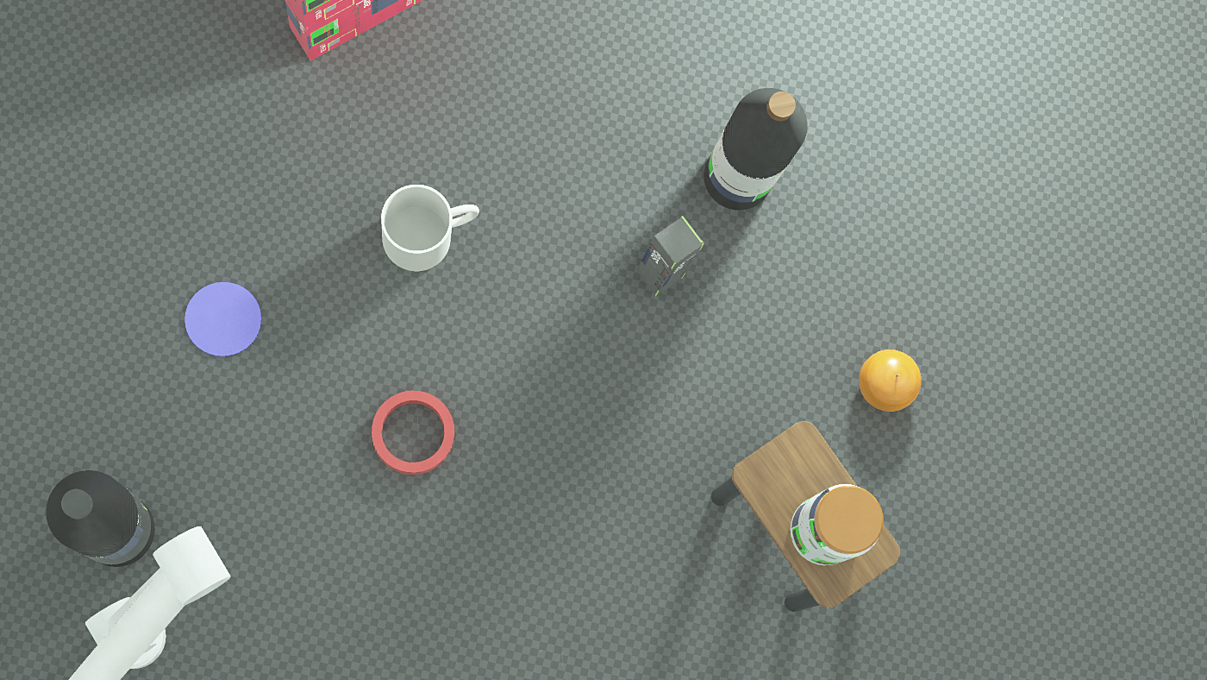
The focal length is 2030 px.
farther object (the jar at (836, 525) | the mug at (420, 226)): the mug
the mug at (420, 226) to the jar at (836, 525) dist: 0.7 m
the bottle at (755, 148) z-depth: 2.3 m
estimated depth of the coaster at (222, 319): 2.5 m
